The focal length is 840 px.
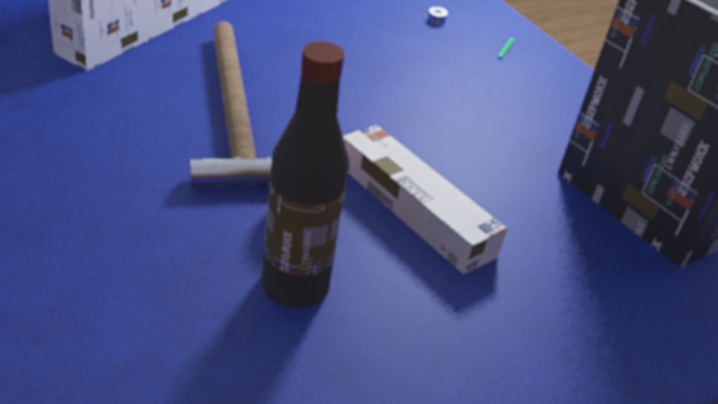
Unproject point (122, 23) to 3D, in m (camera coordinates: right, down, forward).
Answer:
(-0.278, -0.212, 0.964)

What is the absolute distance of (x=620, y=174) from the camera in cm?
84.3

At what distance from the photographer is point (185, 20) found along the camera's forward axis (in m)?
1.063

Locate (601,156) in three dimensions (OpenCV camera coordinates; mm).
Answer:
(236, -45, 856)

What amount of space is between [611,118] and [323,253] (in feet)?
1.088

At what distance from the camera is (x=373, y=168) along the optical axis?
826 millimetres

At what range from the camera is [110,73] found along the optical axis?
3.120 ft

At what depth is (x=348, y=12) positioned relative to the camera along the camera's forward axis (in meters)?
1.138

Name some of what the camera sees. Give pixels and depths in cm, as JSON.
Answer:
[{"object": "bottle", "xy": [306, 186], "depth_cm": 62.6}, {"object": "box", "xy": [687, 106], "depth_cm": 76.2}]

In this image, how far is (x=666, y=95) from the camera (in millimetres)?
775

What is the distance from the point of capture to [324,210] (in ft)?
2.120

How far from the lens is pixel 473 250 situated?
755 mm

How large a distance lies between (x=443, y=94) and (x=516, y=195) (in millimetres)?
188

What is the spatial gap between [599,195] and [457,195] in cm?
16.5
